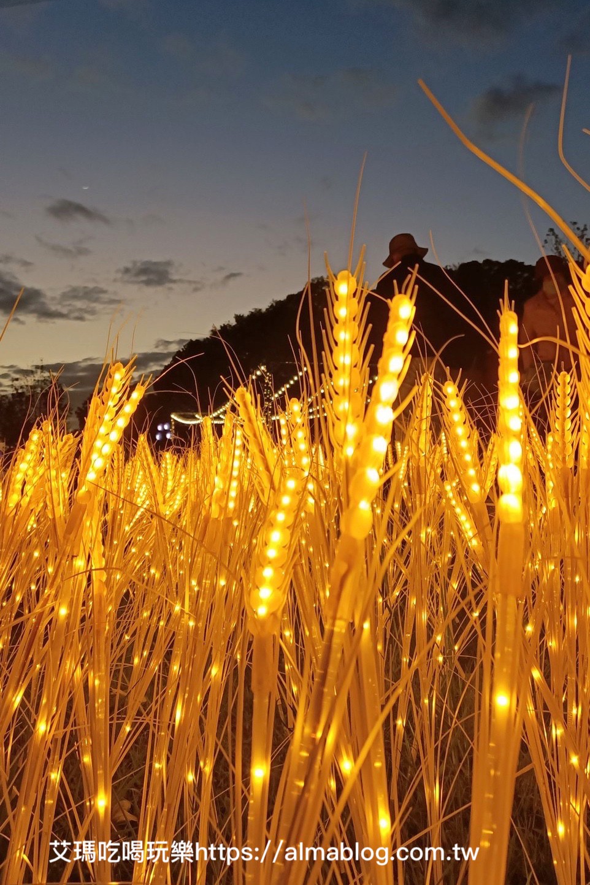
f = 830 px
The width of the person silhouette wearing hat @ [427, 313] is 1.7ft.
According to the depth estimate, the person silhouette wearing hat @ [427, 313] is 13.1ft from the camera.
